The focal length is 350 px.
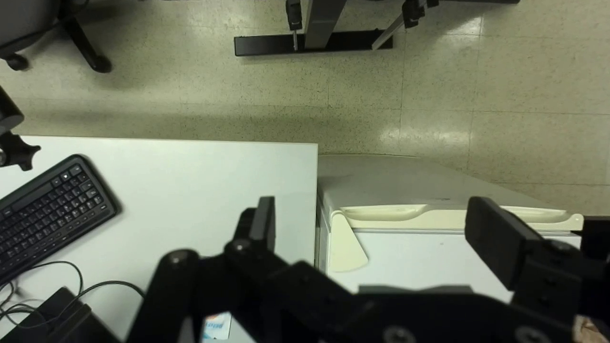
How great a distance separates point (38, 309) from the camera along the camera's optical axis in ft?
2.786

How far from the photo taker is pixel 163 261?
10.8 cm

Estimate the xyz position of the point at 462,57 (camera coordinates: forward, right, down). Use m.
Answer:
(1.486, 0.670, -0.488)

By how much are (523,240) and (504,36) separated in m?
1.655

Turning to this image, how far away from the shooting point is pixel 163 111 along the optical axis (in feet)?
5.127

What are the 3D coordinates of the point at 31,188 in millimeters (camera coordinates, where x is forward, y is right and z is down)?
(811, -634, 38)

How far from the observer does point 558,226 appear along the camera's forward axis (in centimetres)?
65.1

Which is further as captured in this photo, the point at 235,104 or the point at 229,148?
the point at 235,104

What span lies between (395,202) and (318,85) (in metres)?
0.941

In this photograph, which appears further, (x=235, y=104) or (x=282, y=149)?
(x=235, y=104)

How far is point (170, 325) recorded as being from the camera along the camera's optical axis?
0.273ft

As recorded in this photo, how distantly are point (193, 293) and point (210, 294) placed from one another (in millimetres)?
18

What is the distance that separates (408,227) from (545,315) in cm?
60.1

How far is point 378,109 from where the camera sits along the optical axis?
153.2cm

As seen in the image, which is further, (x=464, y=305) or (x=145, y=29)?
(x=145, y=29)

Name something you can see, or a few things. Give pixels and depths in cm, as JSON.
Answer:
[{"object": "keyboard", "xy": [52, 215], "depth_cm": 82.1}]

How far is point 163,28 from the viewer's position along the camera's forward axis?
1.503 m

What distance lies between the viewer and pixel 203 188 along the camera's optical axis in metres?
0.835
